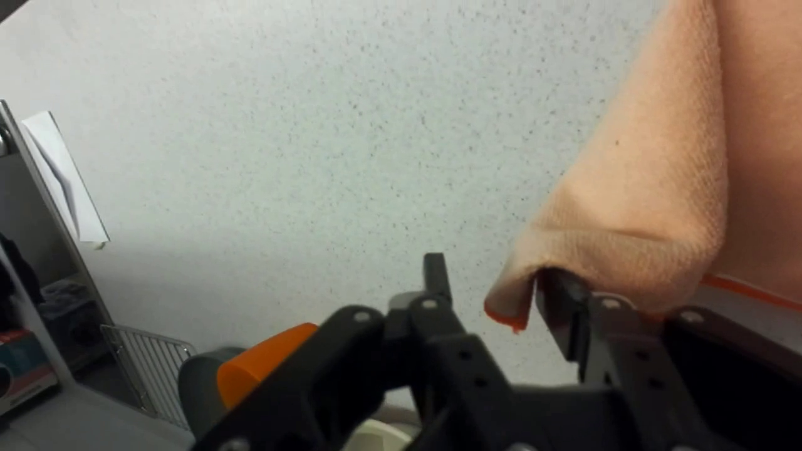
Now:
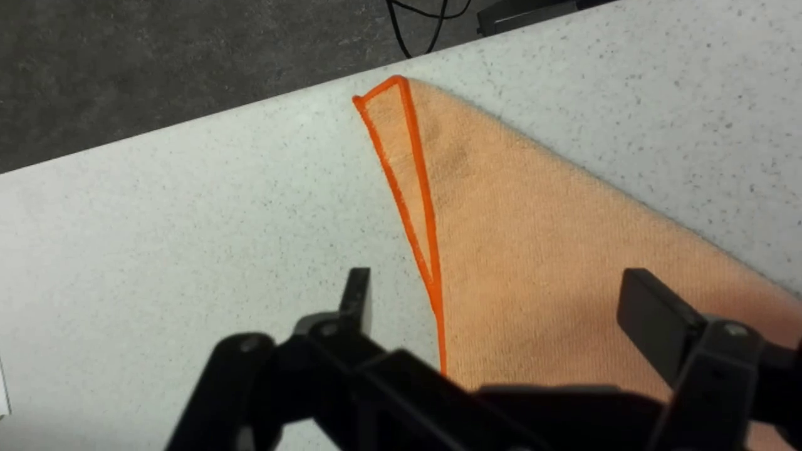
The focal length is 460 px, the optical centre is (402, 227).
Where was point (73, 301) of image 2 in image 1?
[130, 122]
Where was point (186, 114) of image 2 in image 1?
out of view
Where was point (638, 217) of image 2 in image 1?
out of view
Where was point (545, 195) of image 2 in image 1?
out of view
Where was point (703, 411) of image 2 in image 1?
on the gripper
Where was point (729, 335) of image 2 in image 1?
on the gripper
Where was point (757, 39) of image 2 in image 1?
out of view
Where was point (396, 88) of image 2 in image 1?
out of view
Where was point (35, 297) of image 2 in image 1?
[98, 125]
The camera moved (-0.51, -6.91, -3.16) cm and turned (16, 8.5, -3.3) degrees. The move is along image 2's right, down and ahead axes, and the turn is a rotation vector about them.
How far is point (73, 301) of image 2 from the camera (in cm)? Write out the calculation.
Match in image 1: (130, 122)
Lens distortion: small
Corrected for the turn = (130, 122) rotated by (-16, -8.5, 3.3) degrees = (42, 230)
Parallax in y = 230 - 301 = -71 px
Pixels from centre = 230 - 227 = 3 px
Depth = (focal length × move down - pixels from centre × move ahead) / parallax = (460 × (-6.91) - 3 × (-3.16)) / (-71) = (-3178.6 - (-9.48)) / (-71) = -3169.12 / (-71) = 44.6 cm
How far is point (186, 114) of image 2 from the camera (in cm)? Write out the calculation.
Match in image 1: out of view, so can't triangulate
Depth by eye ≈ 153.6 cm
